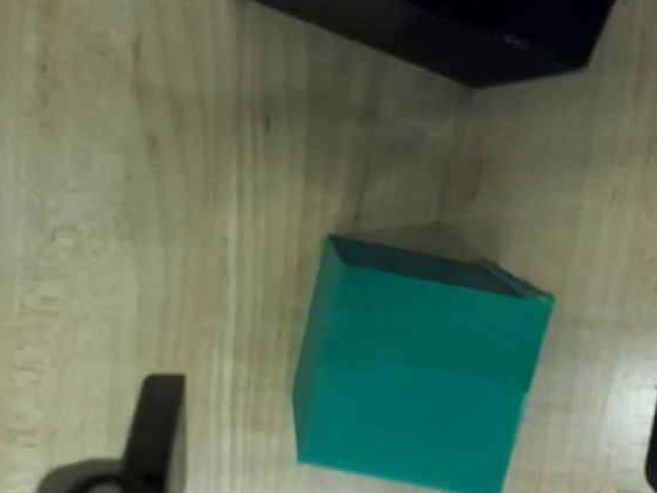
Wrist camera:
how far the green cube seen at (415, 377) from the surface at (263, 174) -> 2.7 inches.
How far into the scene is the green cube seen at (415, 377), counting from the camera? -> 7.0 inches.
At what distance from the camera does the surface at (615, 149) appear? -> 8.7 inches.
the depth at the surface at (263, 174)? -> 8.5 inches.
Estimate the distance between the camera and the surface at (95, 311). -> 8.5 inches.
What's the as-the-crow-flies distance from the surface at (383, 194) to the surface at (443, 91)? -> 1.1 inches.
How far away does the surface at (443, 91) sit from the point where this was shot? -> 8.5 inches.
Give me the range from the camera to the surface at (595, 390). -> 9.1 inches.
